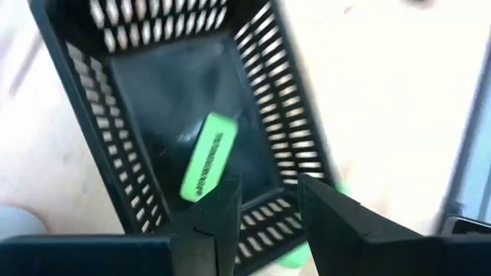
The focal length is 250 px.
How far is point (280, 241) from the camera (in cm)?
14.1
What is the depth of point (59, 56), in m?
0.10
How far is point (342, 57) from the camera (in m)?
0.21
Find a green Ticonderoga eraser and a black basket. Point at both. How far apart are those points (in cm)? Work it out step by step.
Green Ticonderoga eraser: at (207, 165), depth ≈ 16.2 cm
Black basket: at (164, 61), depth ≈ 16.4 cm
Gap in the image plane ≈ 7.4 cm
Depth gap = 16.4 - 16.2 = 0.2 cm
Distance = sqrt(gap in the image plane^2 + depth gap^2) = sqrt(7.4^2 + 0.2^2) = 7.4 cm
